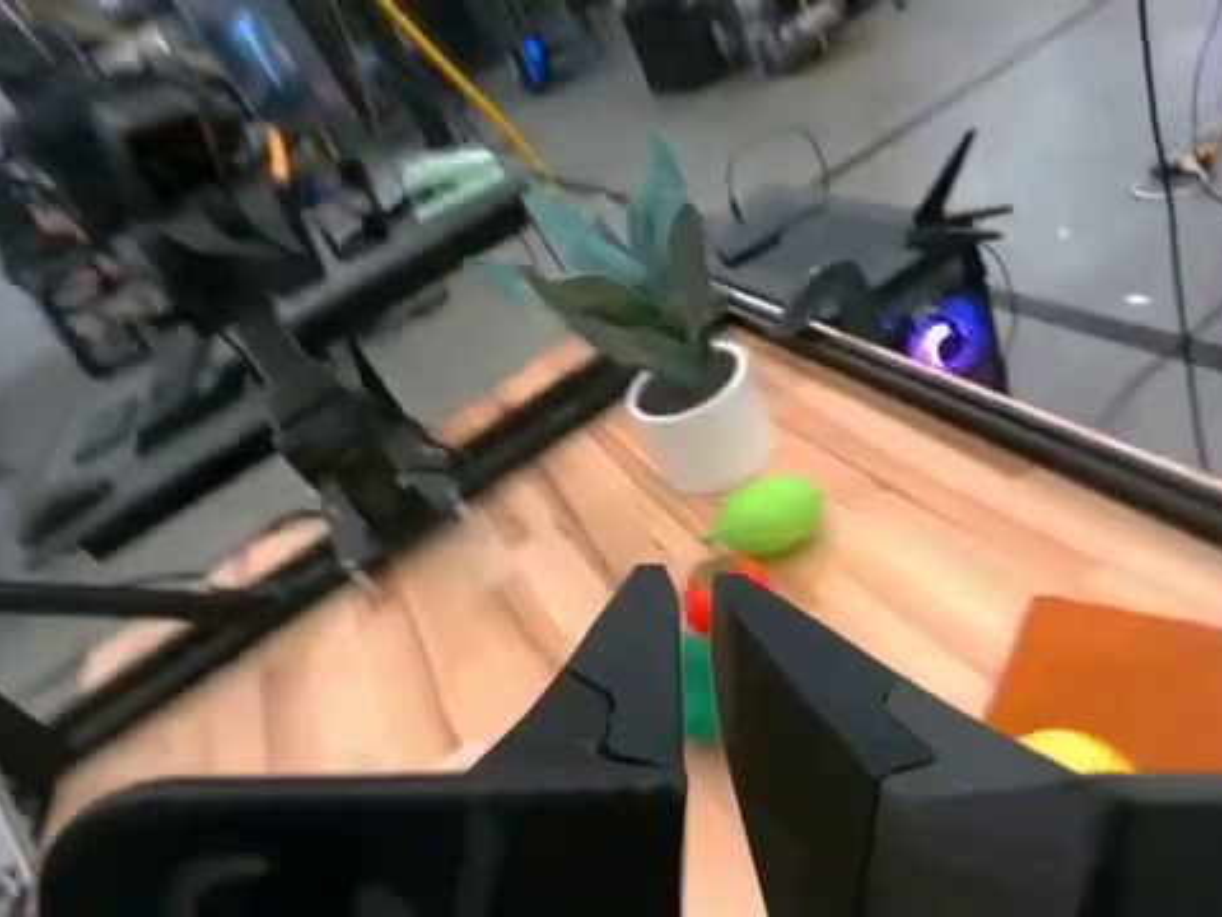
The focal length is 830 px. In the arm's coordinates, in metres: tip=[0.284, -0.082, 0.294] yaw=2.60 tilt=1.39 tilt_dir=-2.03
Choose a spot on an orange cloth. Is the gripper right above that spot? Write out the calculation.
Orange cloth: pixel (1197, 696)
Spot straight below the gripper: below the image
Gap right in the image ~ 0.140 m
Gap up in the image ~ 0.163 m
Image right, in the arm's axes = (cos(yaw), sin(yaw)) = (cos(2.60), sin(2.60)) = (-0.857, 0.516)
Image up, in the arm's axes = (-sin(yaw), cos(yaw)) = (-0.516, -0.857)
Move = gap right * image right + gap up * image up = 0.140 * (-0.857, 0.516) + 0.163 * (-0.516, -0.857) = (-0.204, -0.067) m
New position = tip + move = (0.284, -0.082) + (-0.204, -0.067) = (0.080, -0.149) m
Distance to move = sqrt((-0.204)**2 + (-0.067)**2) = 0.215 m
Lined up (within 0.02 m)? 0.215 >= 0.02, so no
